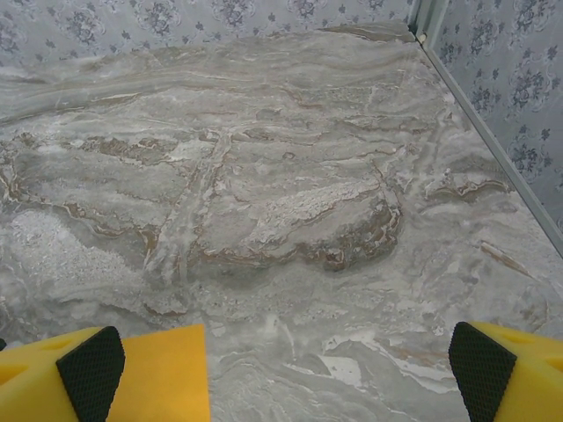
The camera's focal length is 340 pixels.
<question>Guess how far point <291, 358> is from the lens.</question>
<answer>0.283 m</answer>
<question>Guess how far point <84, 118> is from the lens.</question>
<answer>0.454 m</answer>
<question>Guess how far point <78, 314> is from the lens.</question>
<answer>0.308 m</answer>
